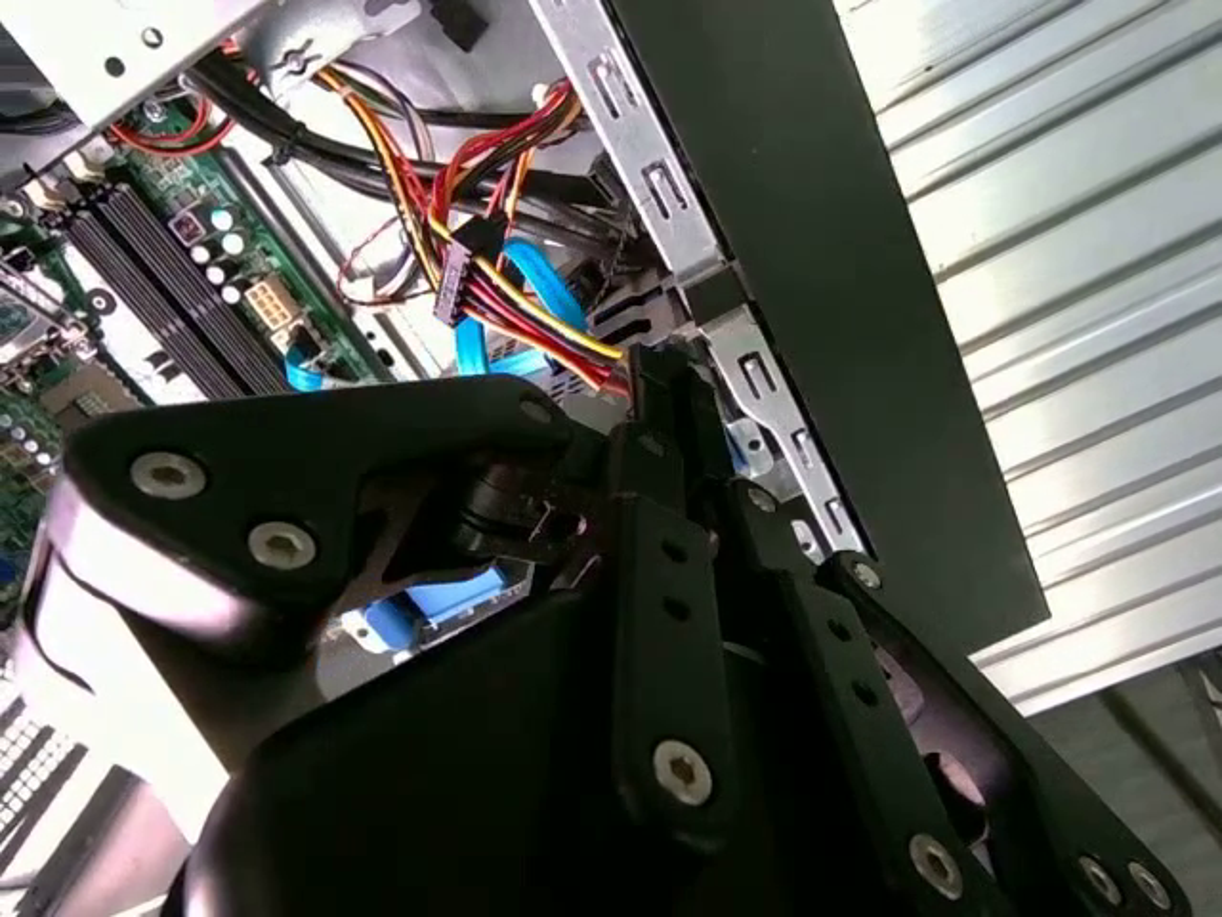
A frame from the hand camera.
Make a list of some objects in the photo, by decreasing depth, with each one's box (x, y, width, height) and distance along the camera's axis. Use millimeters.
1. black cable bundle: [0, 99, 80, 37]; 273 mm
2. black cable bundle: [189, 52, 416, 154]; 258 mm

